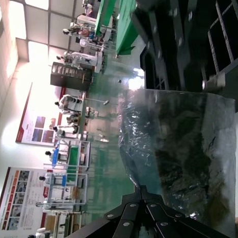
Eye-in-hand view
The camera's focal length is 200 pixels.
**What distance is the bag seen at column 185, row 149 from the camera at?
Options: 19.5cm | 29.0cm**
19.5cm

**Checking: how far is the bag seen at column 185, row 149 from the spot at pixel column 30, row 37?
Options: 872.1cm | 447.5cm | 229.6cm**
872.1cm

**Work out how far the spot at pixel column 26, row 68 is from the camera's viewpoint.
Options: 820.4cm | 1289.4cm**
820.4cm

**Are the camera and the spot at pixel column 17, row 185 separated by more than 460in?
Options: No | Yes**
No

